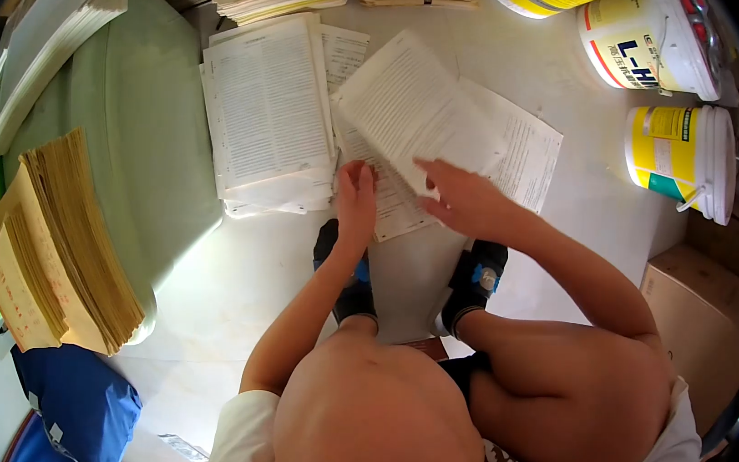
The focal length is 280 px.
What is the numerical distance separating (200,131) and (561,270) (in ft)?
2.009

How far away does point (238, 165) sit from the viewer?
46.8cm

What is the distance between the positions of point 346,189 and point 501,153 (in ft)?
1.097

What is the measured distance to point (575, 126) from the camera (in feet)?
2.071

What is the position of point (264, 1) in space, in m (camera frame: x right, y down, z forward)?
(-0.158, -0.362, 0.302)

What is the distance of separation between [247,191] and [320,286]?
245 millimetres

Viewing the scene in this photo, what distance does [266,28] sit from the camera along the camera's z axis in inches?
15.67

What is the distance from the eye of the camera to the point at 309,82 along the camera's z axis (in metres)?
0.436

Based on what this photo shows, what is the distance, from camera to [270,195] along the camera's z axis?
0.494m

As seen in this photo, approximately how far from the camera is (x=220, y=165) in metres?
0.467

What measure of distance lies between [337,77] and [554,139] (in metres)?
0.506

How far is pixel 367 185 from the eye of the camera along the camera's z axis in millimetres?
426

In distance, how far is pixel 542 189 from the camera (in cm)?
56.1

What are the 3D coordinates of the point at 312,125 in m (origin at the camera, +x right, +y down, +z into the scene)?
(-0.098, -0.186, 0.458)

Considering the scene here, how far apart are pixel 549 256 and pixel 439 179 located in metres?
0.170

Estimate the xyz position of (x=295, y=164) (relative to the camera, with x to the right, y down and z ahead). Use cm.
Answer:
(-13.2, -11.9, 47.7)

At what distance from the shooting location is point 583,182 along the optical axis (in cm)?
66.7
